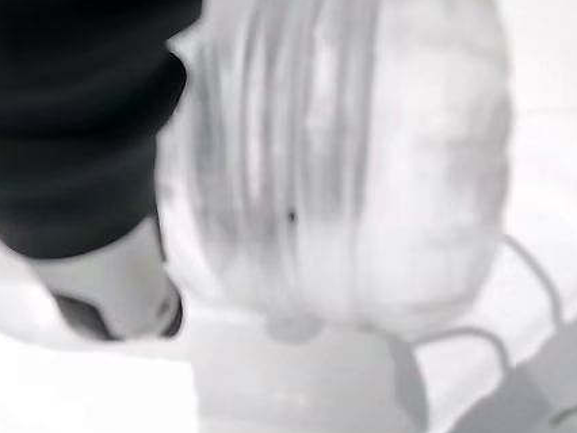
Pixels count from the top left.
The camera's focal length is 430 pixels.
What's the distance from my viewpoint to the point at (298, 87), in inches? 3.2 inches
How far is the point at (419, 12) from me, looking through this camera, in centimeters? 8.0 centimeters
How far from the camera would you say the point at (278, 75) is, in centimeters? 8.3 centimeters
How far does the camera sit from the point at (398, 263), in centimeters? 9.4 centimeters
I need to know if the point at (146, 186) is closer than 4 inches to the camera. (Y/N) Y
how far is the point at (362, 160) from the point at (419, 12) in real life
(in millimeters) 28 millimeters
